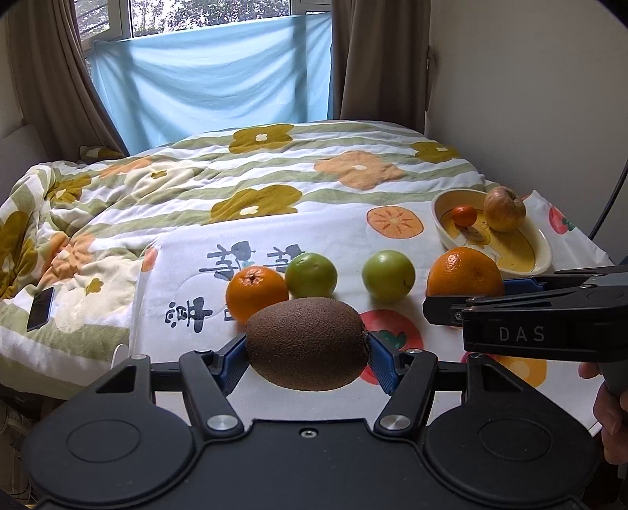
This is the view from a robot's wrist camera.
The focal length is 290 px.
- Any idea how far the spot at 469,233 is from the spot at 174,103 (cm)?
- Approximately 152.7 centimeters.
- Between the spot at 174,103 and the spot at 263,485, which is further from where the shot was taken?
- It's the spot at 174,103.
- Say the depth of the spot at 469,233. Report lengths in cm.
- 37.5 centimeters or so.
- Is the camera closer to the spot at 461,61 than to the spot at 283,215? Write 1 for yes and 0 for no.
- 0
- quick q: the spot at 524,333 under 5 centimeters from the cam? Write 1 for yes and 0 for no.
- 0
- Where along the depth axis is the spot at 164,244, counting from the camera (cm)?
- It's about 37.3 centimeters away.
